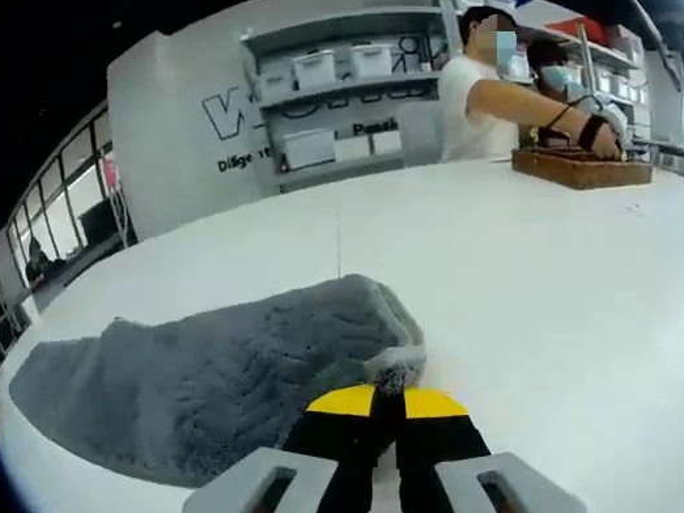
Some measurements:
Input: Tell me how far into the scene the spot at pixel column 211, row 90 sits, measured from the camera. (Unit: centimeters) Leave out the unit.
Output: 203.3
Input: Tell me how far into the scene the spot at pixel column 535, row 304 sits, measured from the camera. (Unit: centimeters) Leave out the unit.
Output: 16.3
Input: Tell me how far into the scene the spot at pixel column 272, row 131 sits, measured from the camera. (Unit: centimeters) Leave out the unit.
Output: 223.5
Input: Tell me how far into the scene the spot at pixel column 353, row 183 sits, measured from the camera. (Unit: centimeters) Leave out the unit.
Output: 73.0
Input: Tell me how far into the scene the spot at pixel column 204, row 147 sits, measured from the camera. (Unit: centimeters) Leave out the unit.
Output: 224.2
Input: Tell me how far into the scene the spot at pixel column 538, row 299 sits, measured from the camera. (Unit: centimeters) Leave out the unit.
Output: 16.7
